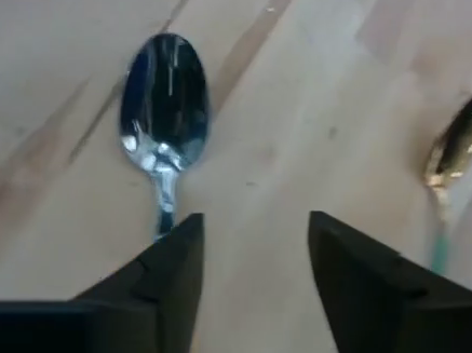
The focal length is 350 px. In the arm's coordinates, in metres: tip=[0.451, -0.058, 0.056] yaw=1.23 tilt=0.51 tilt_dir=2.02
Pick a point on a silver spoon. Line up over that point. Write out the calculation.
Silver spoon: pixel (165, 106)
Going straight down, the gripper lands at: (197, 205)
Error right in the image: about -0.020 m
Error up in the image: about 0.043 m
Image right, in the arm's axes = (cos(yaw), sin(yaw)) = (cos(1.23), sin(1.23)) = (0.334, 0.942)
Image up, in the arm's axes = (-sin(yaw), cos(yaw)) = (-0.942, 0.334)
Move = error right * image right + error up * image up = -0.020 * (0.334, 0.942) + 0.043 * (-0.942, 0.334) = (-0.047, -0.004) m
New position = tip + move = (0.451, -0.058) + (-0.047, -0.004) = (0.404, -0.062) m
Length of the move = sqrt((-0.047)^2 + (-0.004)^2) = 0.047 m
Lined up before moving (within 0.02 m)? 0.047 >= 0.02, so no
